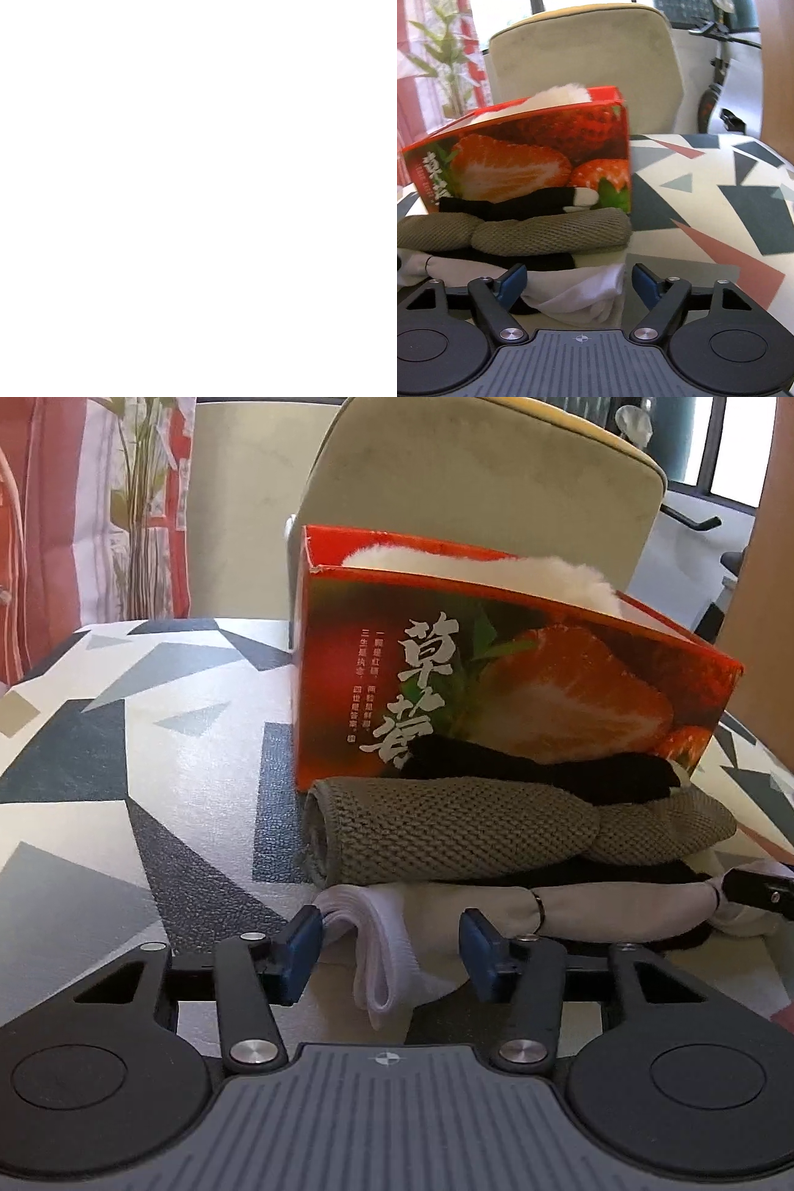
> I'd like the distance from the camera to the olive knit roll @ <553, 235>.
[A] 10.4 centimetres
[B] 36.1 centimetres
[C] 19.4 centimetres
[D] 67.2 centimetres
C
> If you measured from the camera, would pixel <651, 268> or the counter @ <728, 220> be closer?
[A] the counter @ <728, 220>
[B] pixel <651, 268>
B
> Less than 30 centimetres between the lens and pixel <765, 226>?
[A] Yes
[B] No
A
> At what distance from the camera does pixel <569, 158> appear?
[A] 13.6 centimetres
[B] 60.6 centimetres
[C] 36.8 centimetres
[D] 22.4 centimetres
D
> Can you tell me whether pixel <422, 93> or pixel <635, 187> is closer to the camera?
[A] pixel <635, 187>
[B] pixel <422, 93>
A
> what depth is pixel <426, 53> at
[A] 47.4 centimetres
[B] 24.7 centimetres
A
